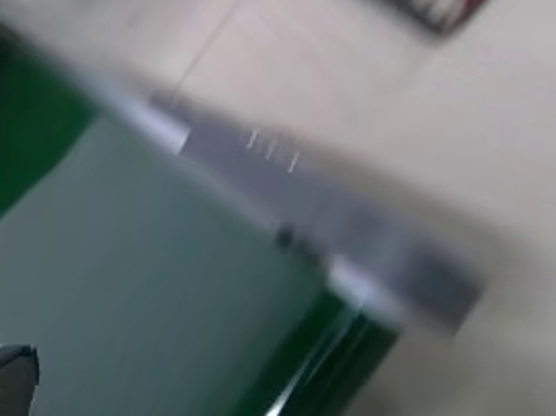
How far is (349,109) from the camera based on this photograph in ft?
0.944

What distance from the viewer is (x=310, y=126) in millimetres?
299

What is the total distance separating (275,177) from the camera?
0.597 ft

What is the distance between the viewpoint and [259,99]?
33.3 centimetres

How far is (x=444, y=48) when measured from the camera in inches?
10.55

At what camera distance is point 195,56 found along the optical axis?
38.3cm

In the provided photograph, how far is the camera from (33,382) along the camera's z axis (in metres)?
0.097
